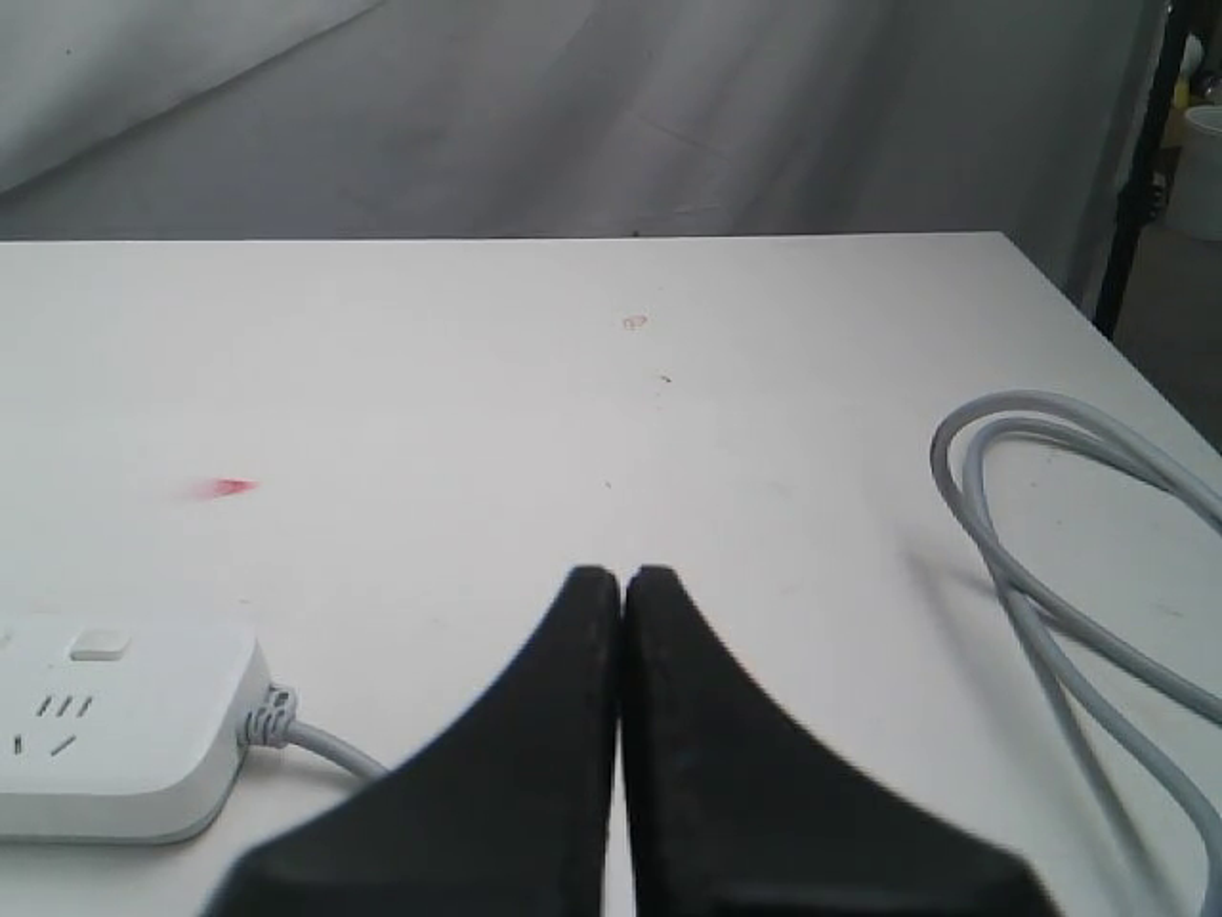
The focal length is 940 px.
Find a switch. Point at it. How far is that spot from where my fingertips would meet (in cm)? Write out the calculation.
Where the fingertips would meet: pixel (621, 686), depth: about 12.0 cm
Switch: pixel (96, 644), depth: about 31.5 cm
Forward = object depth - fingertip depth = 31.5 - 12.0 = 19.5 cm
Right of the fingertips: about -17.2 cm
Down from the fingertips: about 4.0 cm
Straight-line distance = sqrt(forward^2 + right^2 + down^2) = sqrt(19.5^2 + (-17.2)^2 + 4.0^2) = 26.3 cm
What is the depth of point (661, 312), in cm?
58.0
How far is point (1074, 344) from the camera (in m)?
0.55
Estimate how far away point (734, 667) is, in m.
0.09
